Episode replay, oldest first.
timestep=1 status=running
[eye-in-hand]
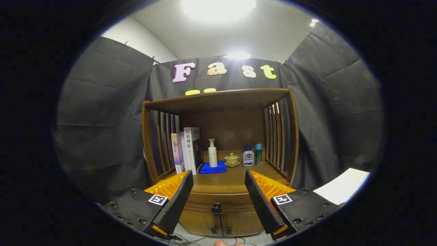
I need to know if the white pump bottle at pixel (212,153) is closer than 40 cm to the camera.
Nope.
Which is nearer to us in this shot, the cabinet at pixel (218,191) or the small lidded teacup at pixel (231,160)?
The cabinet.
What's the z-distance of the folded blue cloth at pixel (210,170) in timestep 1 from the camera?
Approximately 50.1 cm.
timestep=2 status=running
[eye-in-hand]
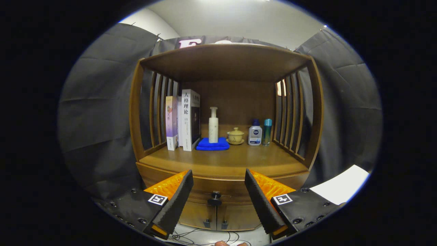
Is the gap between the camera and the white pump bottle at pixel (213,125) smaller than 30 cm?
Nope.
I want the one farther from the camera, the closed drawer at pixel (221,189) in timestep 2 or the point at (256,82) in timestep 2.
The point at (256,82) in timestep 2.
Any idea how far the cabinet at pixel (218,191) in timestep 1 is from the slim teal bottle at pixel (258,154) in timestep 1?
Approximately 32.4 cm.
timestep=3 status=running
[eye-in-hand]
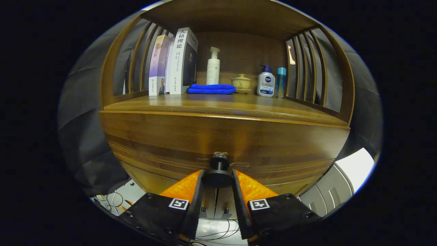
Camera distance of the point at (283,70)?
Approximately 30.7 cm.
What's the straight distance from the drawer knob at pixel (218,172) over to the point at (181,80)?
Approximately 26.0 cm.
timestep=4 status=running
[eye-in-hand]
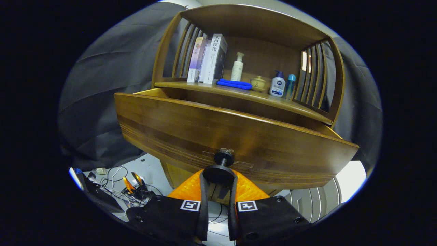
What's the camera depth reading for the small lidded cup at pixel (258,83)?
Approximately 42.2 cm.
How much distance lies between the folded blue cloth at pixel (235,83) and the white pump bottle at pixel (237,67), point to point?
Approximately 10.9 cm.
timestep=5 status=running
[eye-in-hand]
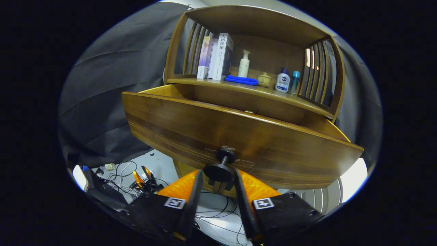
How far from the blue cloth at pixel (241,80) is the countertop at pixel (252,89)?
Approximately 19.0 cm.
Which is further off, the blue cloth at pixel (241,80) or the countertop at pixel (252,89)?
The blue cloth.
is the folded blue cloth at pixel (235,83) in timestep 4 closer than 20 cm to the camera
Nope.
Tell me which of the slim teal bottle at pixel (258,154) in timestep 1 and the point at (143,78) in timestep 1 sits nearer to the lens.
The slim teal bottle at pixel (258,154) in timestep 1.
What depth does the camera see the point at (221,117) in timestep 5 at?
Approximately 12.4 cm.
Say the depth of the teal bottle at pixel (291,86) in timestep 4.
Approximately 39.4 cm.
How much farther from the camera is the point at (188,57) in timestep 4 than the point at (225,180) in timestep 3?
23.6 cm.
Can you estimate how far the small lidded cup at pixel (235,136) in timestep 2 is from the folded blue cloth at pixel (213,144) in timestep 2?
Approximately 11.3 cm.
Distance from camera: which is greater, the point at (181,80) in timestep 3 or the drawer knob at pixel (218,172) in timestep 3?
The point at (181,80) in timestep 3.
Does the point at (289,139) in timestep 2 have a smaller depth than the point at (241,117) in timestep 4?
Nope.
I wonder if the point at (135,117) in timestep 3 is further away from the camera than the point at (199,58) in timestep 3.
Nope.
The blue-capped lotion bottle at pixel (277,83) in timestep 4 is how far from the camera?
Approximately 40.6 cm.
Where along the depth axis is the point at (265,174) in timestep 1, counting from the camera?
Approximately 43.6 cm.
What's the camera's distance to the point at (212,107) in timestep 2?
Approximately 46.9 cm.
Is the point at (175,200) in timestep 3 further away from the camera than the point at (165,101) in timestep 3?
Nope.
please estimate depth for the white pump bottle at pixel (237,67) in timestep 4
Approximately 40.7 cm.
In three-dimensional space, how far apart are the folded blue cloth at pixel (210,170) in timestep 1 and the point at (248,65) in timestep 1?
Approximately 137.8 cm.
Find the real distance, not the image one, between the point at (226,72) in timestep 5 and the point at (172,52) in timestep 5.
Approximately 26.0 cm.
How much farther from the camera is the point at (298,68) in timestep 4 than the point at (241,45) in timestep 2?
19.6 cm.
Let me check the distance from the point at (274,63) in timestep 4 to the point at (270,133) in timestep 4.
Approximately 53.9 cm.
